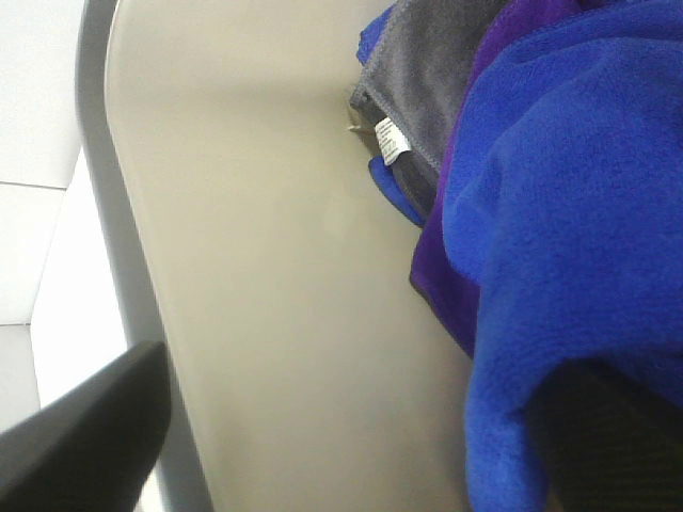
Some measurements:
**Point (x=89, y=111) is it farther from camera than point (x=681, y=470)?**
yes

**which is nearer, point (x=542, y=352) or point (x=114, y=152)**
point (x=542, y=352)

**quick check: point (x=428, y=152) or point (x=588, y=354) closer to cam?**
point (x=588, y=354)

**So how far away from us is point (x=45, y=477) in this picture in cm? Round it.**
7 cm

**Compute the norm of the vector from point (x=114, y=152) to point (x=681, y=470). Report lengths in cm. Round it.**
23 cm

